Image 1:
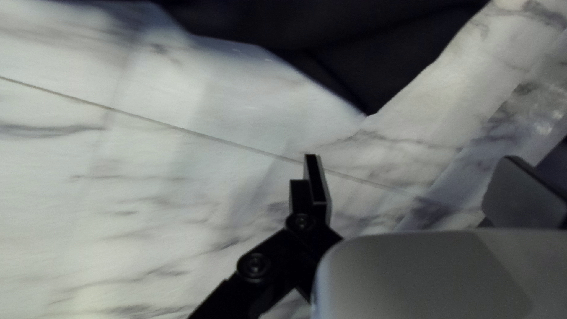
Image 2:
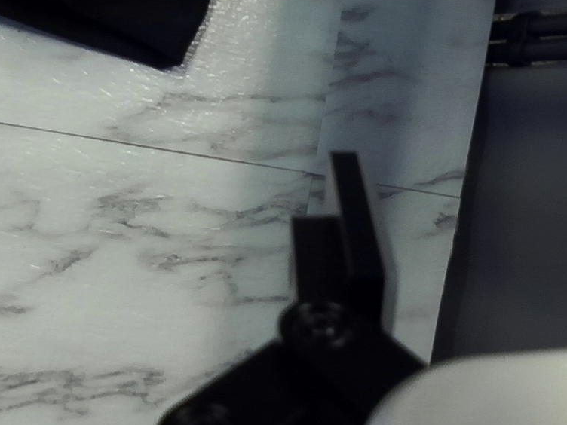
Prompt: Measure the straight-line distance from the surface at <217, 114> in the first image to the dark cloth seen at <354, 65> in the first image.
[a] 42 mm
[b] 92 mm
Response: b

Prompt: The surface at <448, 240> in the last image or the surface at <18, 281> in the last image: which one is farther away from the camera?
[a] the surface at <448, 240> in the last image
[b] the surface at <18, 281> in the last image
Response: a

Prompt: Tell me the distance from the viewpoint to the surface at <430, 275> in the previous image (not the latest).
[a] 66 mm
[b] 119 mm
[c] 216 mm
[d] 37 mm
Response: a

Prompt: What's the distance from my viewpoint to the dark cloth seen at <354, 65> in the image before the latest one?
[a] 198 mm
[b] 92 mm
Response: a

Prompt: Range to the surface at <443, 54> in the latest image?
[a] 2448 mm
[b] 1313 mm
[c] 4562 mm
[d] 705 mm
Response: d

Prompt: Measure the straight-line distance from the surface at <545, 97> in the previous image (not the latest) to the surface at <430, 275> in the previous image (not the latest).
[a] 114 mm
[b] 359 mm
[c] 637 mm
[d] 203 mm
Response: b

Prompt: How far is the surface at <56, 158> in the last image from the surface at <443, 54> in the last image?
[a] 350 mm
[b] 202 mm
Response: a

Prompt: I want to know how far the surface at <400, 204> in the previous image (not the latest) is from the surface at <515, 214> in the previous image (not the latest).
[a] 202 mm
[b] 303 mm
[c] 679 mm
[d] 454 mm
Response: a

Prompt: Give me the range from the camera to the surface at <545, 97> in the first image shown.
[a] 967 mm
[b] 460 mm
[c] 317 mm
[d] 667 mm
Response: c

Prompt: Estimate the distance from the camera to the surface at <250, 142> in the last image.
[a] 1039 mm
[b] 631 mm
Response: b

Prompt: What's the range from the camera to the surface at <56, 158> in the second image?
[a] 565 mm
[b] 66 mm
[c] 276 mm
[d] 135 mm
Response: a

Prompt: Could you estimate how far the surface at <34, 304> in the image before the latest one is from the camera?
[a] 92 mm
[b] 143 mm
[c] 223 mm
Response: c

